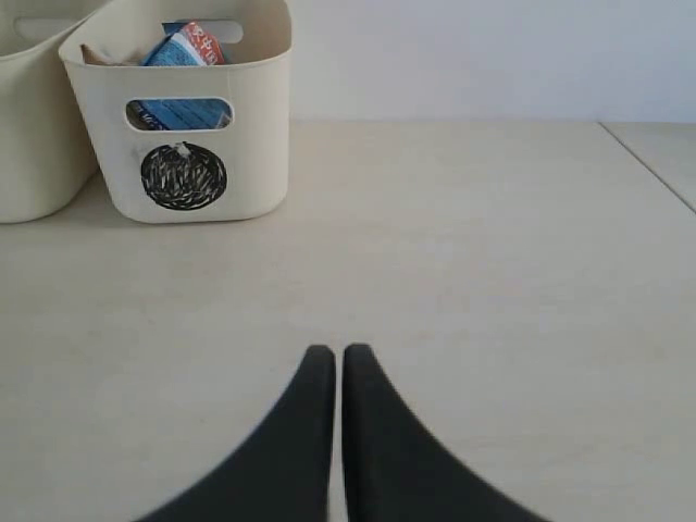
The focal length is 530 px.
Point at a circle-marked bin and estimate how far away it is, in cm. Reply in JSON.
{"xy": [243, 157], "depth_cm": 43.5}
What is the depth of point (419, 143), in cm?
62.1
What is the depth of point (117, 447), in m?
0.295
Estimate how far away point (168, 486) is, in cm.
27.8
